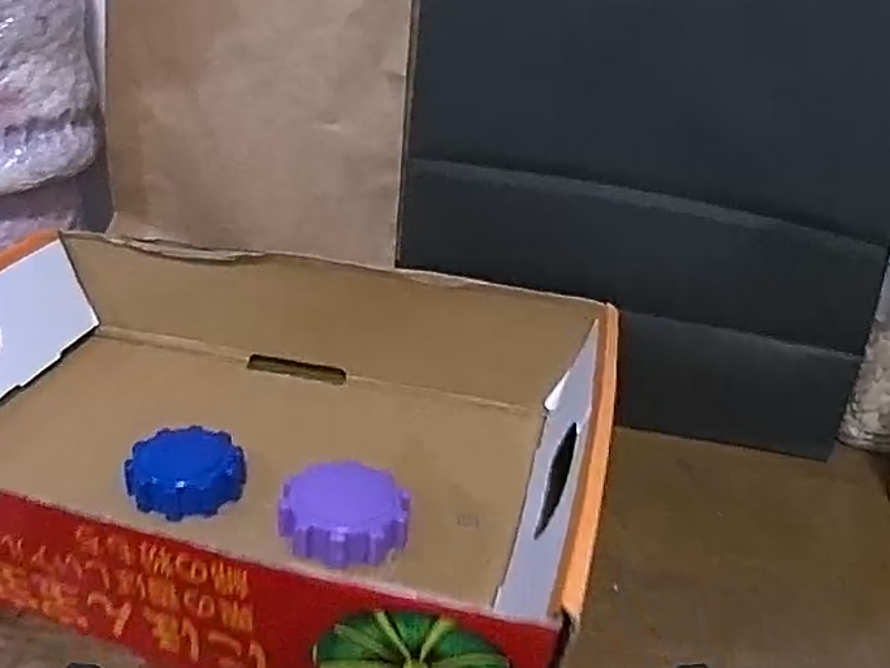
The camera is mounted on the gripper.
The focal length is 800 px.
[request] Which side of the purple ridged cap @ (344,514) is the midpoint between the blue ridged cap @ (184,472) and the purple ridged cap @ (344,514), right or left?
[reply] Left.
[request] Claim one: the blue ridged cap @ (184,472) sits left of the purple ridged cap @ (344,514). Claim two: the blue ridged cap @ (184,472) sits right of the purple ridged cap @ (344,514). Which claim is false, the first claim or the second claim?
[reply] The second claim.
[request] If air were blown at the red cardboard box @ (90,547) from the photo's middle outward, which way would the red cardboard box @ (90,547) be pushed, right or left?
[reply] Left.
